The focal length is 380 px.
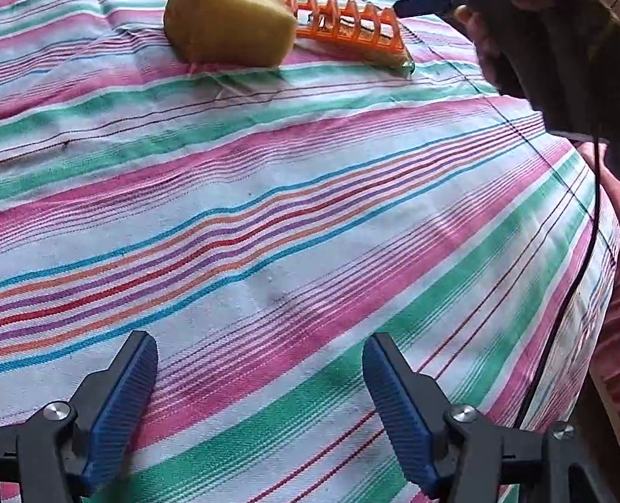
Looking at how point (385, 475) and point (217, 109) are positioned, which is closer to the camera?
point (385, 475)

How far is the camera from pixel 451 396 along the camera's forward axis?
143mm

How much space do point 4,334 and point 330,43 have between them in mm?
308

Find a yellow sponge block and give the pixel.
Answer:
(227,16)

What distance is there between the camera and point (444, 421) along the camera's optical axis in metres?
0.07

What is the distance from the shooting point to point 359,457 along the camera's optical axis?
0.385 ft

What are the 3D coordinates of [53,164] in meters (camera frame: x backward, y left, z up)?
(-0.136, 0.114, 0.039)

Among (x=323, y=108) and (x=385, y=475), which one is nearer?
(x=385, y=475)

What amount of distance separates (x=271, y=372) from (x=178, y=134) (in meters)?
0.12

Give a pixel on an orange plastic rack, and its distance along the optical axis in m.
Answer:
(346,27), 0.281 m

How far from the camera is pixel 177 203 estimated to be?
0.15 meters

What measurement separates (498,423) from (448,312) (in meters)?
0.06

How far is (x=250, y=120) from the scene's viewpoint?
196mm

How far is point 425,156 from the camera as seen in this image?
24.0 cm

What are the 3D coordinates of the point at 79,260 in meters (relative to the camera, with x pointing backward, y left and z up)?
(-0.119, 0.084, -0.004)

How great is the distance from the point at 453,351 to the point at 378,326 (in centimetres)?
4.0

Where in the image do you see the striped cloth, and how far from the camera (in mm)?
[205, 189], 159 mm

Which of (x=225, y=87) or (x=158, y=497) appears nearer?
(x=158, y=497)

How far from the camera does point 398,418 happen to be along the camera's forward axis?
8.6 cm

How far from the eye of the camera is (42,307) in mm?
104
